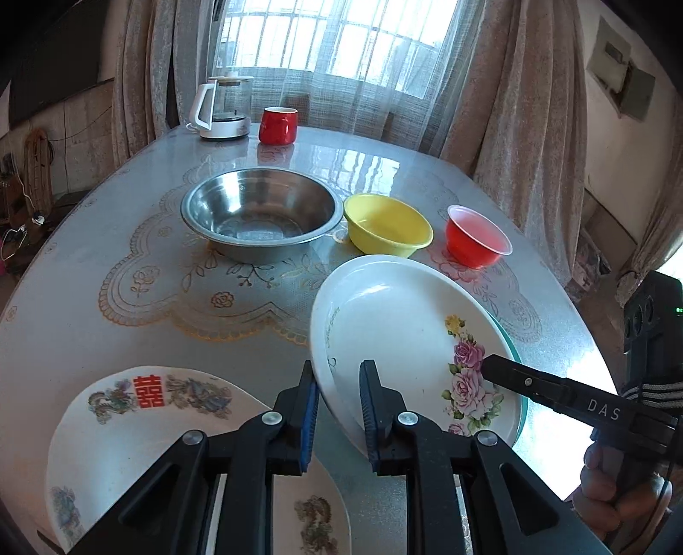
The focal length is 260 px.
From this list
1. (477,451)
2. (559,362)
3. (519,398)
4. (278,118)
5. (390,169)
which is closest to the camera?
(477,451)

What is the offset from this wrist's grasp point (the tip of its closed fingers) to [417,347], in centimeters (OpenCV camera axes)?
(5.0, -0.3, 2.8)

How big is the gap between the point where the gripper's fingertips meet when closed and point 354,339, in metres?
0.02

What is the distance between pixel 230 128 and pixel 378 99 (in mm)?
693

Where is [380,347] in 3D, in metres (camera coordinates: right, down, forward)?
(0.023, 0.027, 0.142)

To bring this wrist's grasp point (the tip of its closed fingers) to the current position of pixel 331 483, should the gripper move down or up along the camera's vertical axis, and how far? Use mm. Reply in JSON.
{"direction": "down", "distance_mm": 62}

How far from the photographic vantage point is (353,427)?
0.301 feet

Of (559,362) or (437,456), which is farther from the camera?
(559,362)

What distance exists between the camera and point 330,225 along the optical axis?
0.24 metres

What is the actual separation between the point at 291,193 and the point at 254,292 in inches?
5.69

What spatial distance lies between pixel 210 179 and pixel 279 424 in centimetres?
28.5

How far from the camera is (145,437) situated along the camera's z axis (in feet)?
0.37

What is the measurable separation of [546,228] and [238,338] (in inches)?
56.75

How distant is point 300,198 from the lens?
305 millimetres

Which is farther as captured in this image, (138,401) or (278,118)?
(278,118)

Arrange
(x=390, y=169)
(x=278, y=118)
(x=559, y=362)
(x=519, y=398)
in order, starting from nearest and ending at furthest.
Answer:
(x=519, y=398) → (x=559, y=362) → (x=278, y=118) → (x=390, y=169)

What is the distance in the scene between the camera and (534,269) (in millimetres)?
434

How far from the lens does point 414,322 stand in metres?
0.17

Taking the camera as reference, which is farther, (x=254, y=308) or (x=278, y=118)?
(x=278, y=118)

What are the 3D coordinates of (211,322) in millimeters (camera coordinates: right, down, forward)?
(-109, 21, 204)

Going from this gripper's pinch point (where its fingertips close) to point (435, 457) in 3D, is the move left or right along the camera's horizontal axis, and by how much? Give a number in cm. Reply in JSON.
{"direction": "right", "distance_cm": 2.7}

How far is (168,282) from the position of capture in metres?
0.22

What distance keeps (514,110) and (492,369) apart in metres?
1.05

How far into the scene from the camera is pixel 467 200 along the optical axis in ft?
1.86

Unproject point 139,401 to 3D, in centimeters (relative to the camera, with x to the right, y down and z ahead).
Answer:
(-12.4, 6.5, 11.8)

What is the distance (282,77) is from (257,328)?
1.05 metres

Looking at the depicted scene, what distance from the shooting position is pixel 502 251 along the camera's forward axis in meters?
0.33
